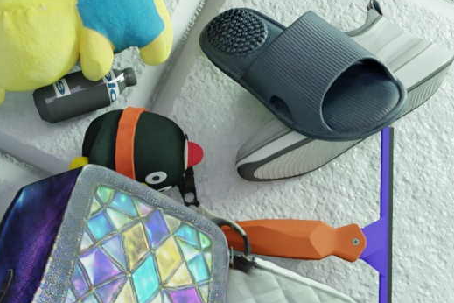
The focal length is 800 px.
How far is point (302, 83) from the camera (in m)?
0.758
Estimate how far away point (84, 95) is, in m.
0.837
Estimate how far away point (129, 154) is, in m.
0.761
